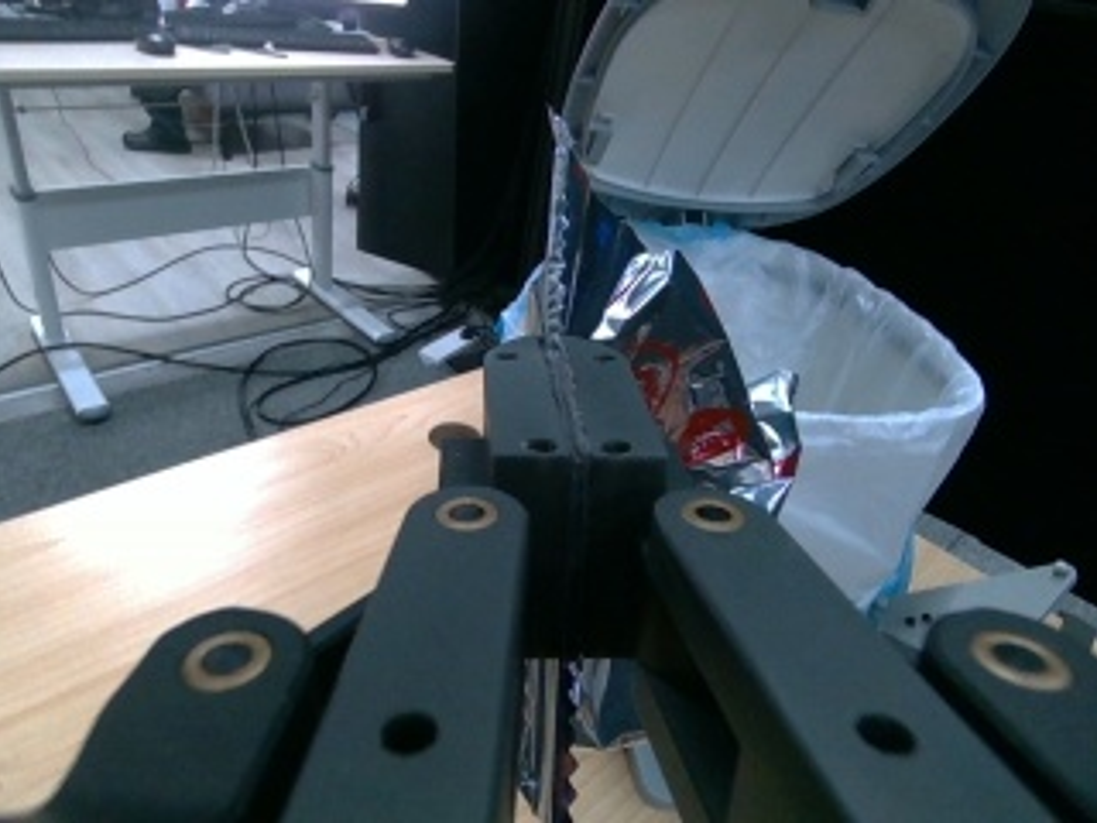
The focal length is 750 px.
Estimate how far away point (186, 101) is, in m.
3.064
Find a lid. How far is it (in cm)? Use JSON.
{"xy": [749, 104], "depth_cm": 37.8}
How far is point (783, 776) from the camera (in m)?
0.052
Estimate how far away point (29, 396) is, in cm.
167.2
